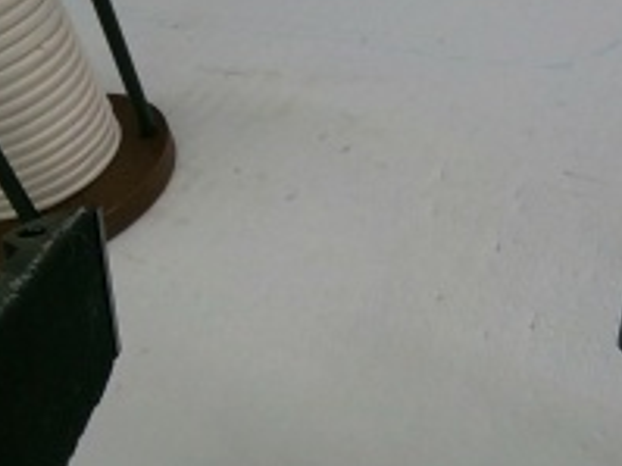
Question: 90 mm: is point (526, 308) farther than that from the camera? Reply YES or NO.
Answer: YES.

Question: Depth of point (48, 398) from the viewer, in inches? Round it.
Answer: 3 in.

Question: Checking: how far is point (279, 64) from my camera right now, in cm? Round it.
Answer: 33 cm.

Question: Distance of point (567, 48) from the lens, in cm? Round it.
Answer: 29 cm.

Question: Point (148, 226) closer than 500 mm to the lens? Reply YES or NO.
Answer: YES.

